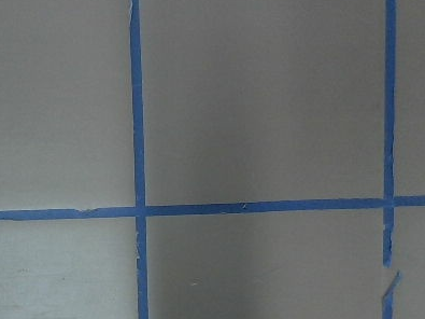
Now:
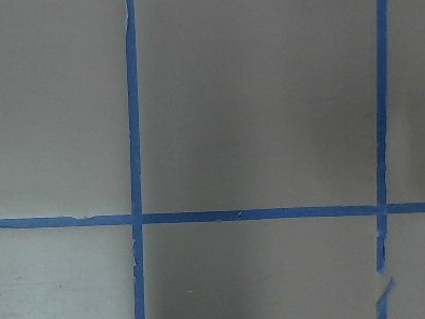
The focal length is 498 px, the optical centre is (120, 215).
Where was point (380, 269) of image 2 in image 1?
[386, 263]
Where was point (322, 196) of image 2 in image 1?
[328, 189]
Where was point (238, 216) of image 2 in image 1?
[242, 208]
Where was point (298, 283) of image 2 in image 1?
[303, 277]
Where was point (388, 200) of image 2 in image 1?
[395, 193]
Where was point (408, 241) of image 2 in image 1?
[415, 235]
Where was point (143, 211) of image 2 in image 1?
[147, 203]
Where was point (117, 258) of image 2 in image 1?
[120, 250]
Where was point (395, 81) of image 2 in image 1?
[403, 71]
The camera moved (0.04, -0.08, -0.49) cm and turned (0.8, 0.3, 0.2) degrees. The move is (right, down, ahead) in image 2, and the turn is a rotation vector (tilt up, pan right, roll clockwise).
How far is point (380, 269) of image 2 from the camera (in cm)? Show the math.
Same point in image 1: (386, 263)
Lens distortion: small
With the camera's turn undone = (386, 263) rotated by (-0.8, -0.3, -0.2) degrees = (383, 269)
Parallax in x = 383 - 380 = 3 px, too small to triangulate
Estimated depth: about 49.3 cm
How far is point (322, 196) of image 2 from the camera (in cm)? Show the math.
Same point in image 1: (328, 189)
Lens distortion: small
With the camera's turn undone = (328, 189) rotated by (-0.8, -0.3, -0.2) degrees = (325, 195)
Parallax in x = 325 - 322 = 3 px, too small to triangulate
Estimated depth: about 48.9 cm
